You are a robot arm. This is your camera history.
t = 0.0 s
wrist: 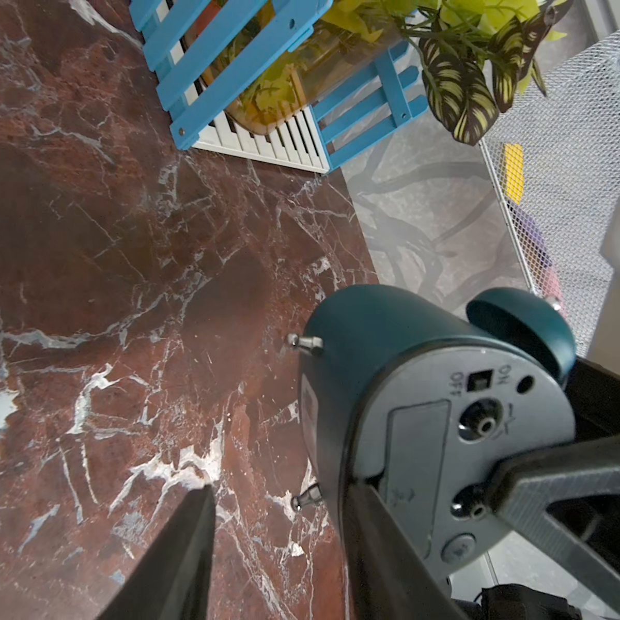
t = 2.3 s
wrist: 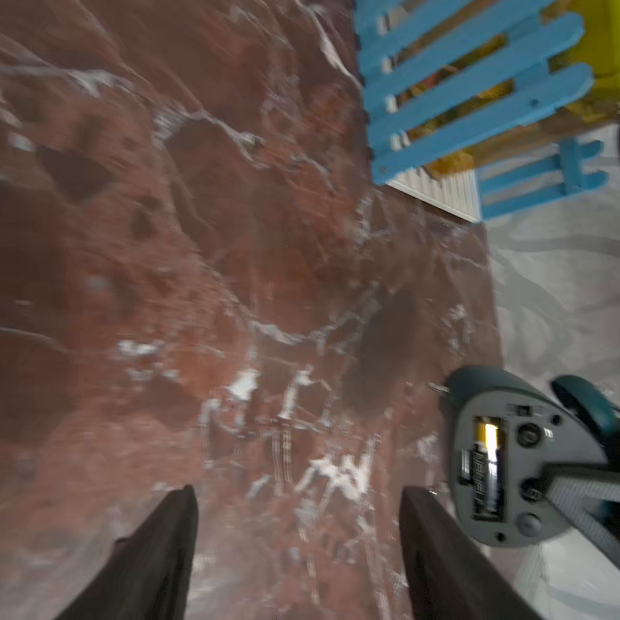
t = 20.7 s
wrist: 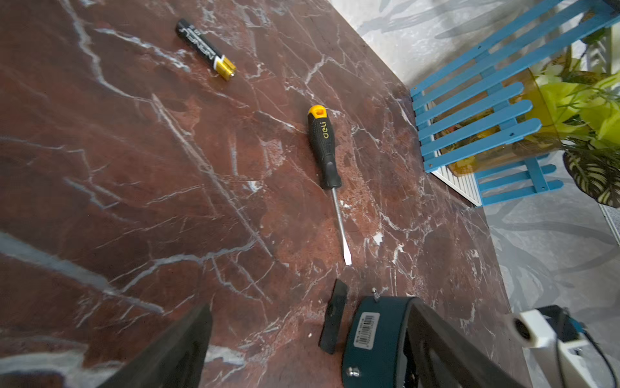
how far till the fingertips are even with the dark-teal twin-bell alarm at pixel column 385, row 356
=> 33 millimetres.
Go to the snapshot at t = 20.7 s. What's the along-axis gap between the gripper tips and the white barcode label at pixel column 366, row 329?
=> 57 millimetres.
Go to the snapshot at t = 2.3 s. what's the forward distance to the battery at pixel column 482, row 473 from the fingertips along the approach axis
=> 73 millimetres.
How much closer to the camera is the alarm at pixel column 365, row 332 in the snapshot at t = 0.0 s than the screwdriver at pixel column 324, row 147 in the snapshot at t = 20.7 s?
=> 127 millimetres.
